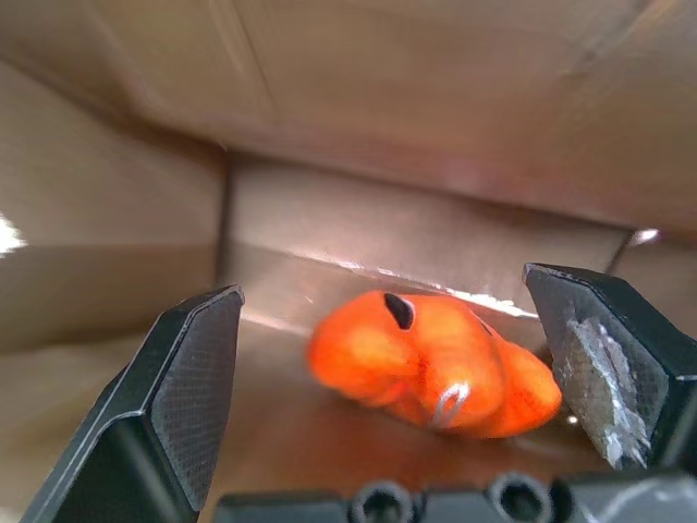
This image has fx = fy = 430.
Is pixel 305,238 located more distant from the camera compared to pixel 395,302?
Yes.

Give me the range from the camera to the orange plush toy located at 436,365. Measure in millimeters.
167

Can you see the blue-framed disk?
No.

Determine the additional camera distance of pixel 303,282 over pixel 206,474. Measure in millimeters.
196

